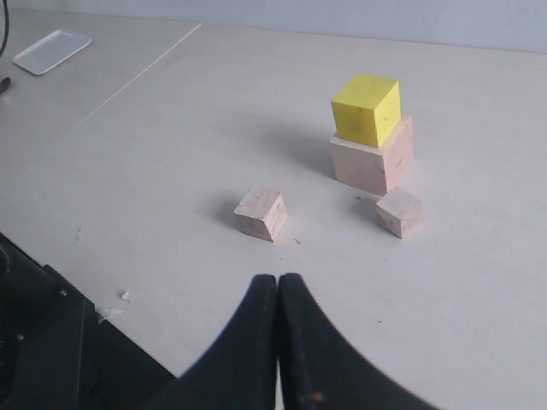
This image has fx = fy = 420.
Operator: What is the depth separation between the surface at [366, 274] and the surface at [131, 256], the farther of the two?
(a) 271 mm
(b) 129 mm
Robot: (b) 129 mm
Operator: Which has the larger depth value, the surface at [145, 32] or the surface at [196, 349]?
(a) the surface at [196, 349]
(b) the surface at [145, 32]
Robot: (b) the surface at [145, 32]
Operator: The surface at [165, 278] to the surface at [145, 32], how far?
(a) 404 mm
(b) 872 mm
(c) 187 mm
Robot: (b) 872 mm
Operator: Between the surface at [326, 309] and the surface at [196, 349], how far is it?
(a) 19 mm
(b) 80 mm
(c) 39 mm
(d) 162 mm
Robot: (d) 162 mm
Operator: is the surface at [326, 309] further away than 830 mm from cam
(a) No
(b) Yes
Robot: (a) No
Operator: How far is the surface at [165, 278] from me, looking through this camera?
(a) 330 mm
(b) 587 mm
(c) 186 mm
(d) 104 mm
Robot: (b) 587 mm
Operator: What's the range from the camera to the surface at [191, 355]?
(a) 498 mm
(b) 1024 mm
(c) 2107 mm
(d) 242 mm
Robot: (a) 498 mm
